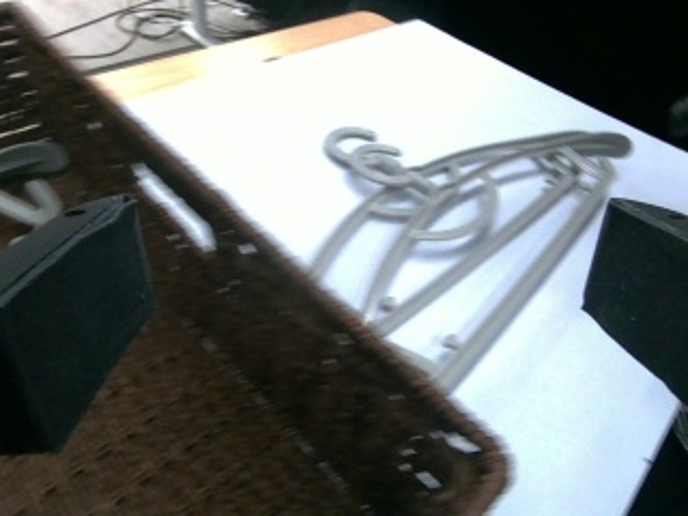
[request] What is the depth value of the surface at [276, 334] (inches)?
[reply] About 8.2 in
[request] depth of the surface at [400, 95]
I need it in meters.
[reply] About 0.525 m
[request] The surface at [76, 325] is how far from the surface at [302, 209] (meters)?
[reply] About 0.309 m
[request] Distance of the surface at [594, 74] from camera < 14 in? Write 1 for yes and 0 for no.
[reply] 0
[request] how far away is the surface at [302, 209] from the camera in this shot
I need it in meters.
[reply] About 0.374 m
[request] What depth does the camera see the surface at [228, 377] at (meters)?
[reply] About 0.265 m
